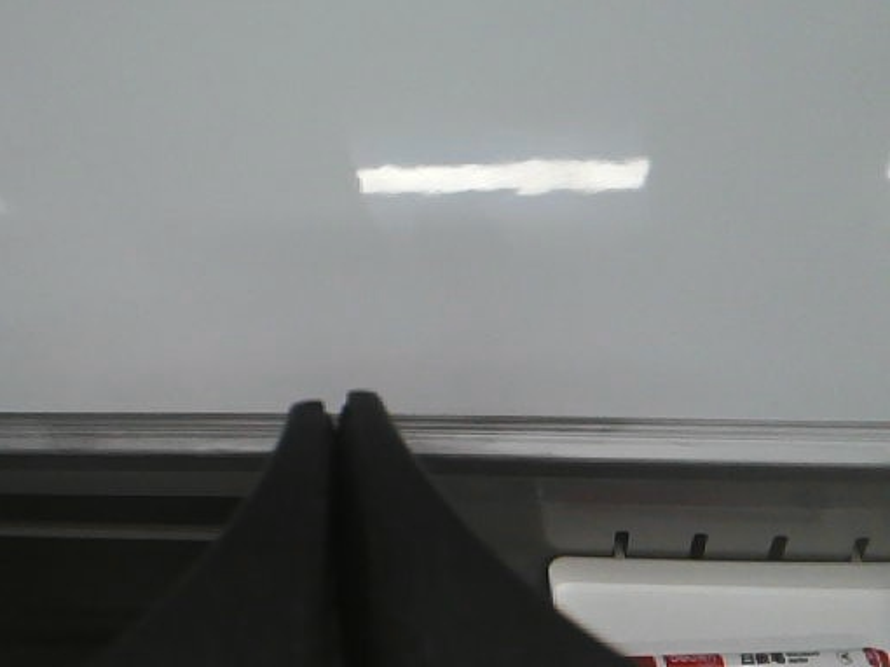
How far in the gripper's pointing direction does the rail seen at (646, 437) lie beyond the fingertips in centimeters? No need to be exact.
21 centimeters from the fingertips.
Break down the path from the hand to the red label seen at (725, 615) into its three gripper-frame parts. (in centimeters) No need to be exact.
20 centimeters right, 28 centimeters down and 25 centimeters forward, relative to the hand.
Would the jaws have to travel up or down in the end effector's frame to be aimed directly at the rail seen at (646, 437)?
In gripper coordinates, the vertical direction toward the rail seen at (646, 437) is down.
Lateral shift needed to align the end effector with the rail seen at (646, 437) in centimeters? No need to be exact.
About 13 centimeters right, I think.
